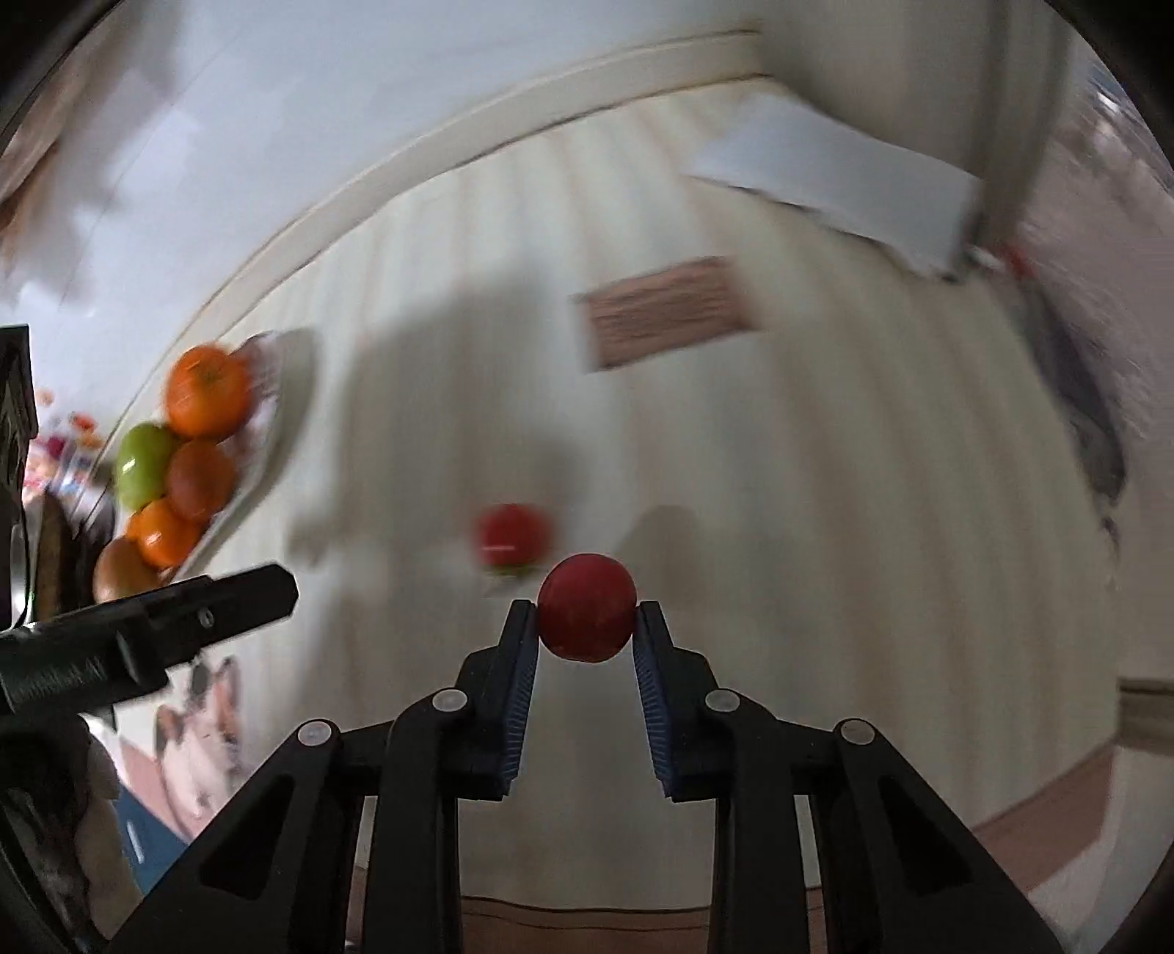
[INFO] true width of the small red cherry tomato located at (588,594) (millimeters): 26
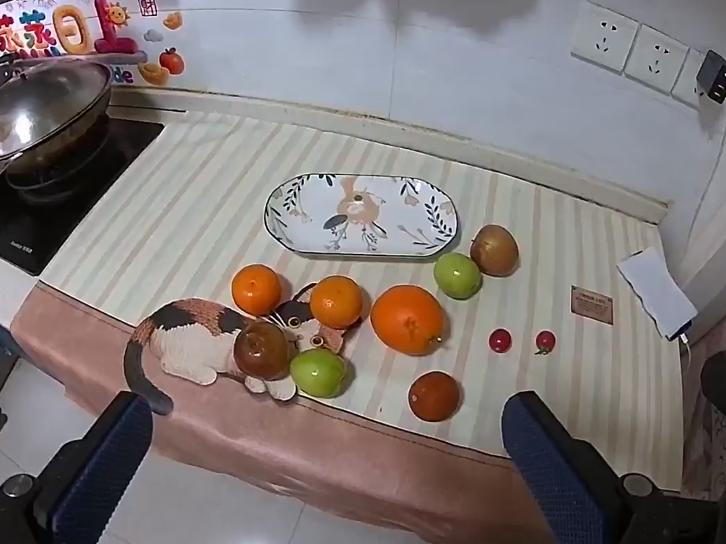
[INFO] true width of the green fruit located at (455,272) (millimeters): 65
